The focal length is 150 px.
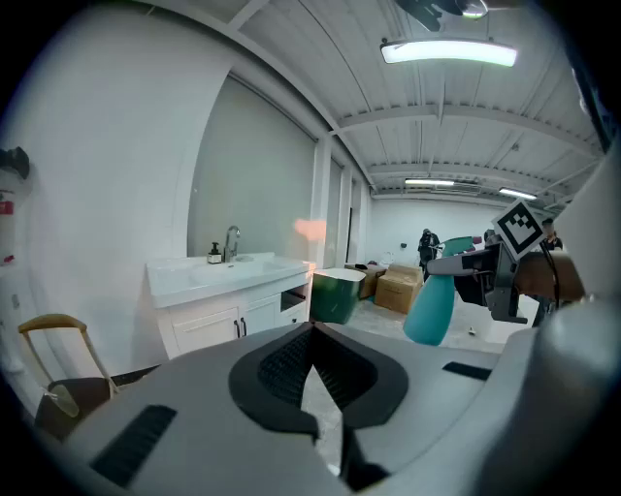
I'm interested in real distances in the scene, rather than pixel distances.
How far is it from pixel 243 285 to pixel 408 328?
639mm

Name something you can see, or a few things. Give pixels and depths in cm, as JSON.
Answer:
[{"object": "spray bottle", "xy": [429, 311], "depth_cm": 19.9}]

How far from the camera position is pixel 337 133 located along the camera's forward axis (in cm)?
208.0

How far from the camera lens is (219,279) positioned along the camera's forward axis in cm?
60.0

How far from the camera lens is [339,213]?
3104 millimetres

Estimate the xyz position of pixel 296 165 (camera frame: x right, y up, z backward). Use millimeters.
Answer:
(-195, 1123, -1842)

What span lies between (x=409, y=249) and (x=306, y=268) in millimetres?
4536

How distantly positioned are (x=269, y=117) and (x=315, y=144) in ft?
3.388

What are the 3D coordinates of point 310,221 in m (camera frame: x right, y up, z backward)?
(0.004, 0.389, -2.187)

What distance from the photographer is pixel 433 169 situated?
2531 millimetres

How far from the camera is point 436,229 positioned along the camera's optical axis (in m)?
3.793

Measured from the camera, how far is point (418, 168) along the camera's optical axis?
2.786m

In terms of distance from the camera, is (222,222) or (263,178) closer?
(222,222)

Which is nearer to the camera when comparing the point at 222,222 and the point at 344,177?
the point at 222,222

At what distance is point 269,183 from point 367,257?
4.258 meters

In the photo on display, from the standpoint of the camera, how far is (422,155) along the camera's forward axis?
2461mm

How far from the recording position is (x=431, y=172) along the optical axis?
8.491 feet

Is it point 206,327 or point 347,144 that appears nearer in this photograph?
point 206,327
